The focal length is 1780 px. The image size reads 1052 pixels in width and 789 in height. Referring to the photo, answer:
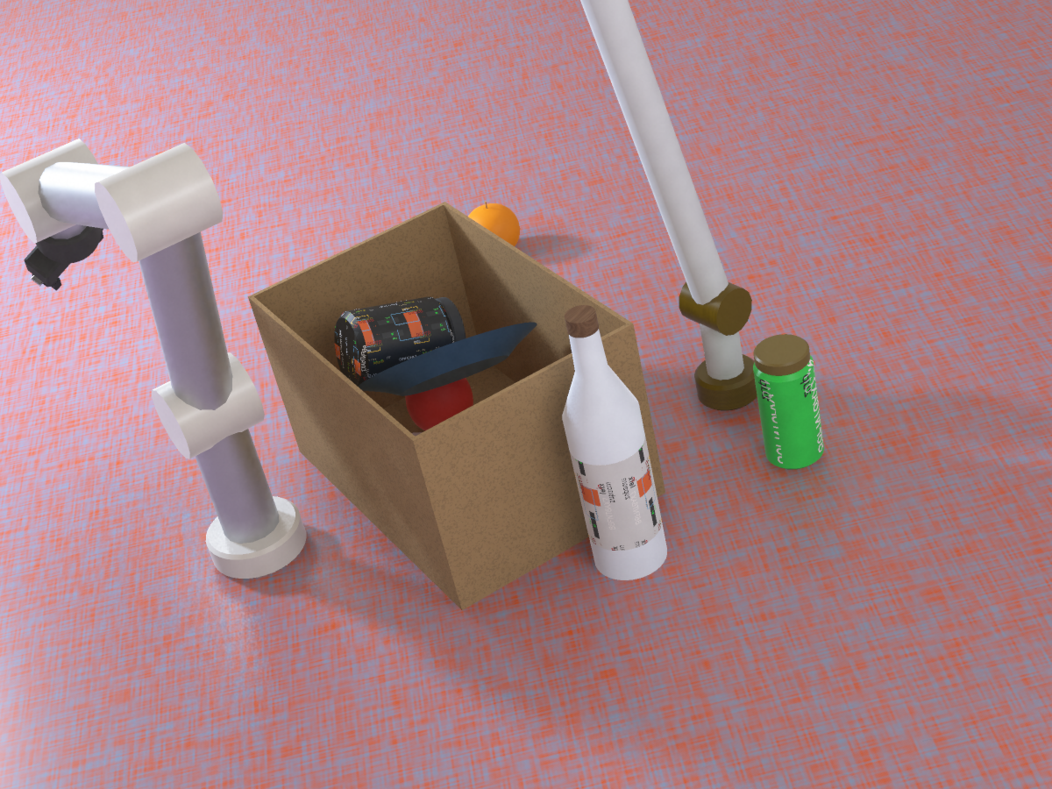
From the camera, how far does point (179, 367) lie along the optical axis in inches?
69.50

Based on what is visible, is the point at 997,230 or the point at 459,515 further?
the point at 997,230

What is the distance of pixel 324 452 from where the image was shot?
2.00 metres

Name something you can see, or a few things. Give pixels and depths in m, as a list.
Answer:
- bottle (610, 459): 1.719 m
- plate (449, 362): 1.843 m

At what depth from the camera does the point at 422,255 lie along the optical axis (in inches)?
81.78

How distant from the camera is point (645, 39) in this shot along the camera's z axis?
2847mm

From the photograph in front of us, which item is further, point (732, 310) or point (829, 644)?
point (732, 310)

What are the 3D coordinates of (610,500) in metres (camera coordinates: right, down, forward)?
(0.083, 0.104, 1.748)

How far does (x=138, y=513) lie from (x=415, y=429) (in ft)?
1.10

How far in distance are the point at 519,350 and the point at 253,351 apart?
41.9 centimetres

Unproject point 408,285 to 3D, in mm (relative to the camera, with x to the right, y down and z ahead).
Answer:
(-138, -128, 2083)

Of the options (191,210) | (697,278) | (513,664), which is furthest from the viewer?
(697,278)

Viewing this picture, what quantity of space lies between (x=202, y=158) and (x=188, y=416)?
3.569 ft

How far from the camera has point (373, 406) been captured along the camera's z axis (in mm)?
1755

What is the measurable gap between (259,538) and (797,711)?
628 millimetres

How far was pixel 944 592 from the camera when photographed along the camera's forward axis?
1707 millimetres

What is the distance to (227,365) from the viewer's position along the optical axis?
1801 mm

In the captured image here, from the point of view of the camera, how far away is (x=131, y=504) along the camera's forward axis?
2.08m
